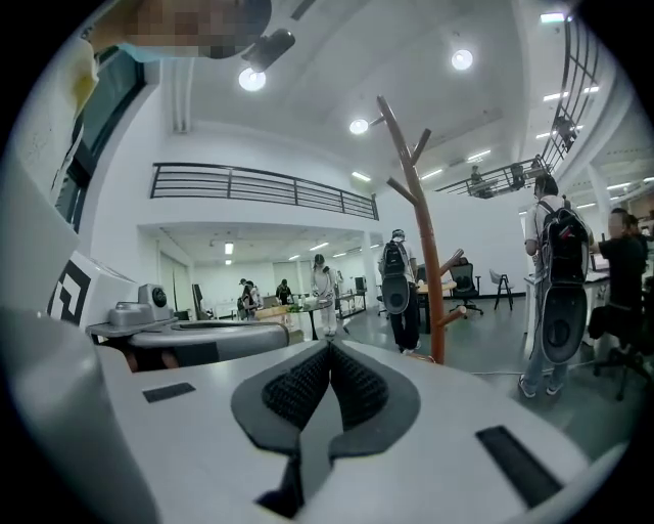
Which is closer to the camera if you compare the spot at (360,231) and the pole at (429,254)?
the pole at (429,254)

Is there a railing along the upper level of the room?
Yes, a dark railing.

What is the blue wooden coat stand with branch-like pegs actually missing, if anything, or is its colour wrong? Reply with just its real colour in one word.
Brown

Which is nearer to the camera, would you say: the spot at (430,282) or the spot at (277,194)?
the spot at (430,282)

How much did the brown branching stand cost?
The photo can't tell us what the stand cost.

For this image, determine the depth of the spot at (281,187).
3.56 m

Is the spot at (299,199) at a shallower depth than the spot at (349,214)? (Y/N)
Y

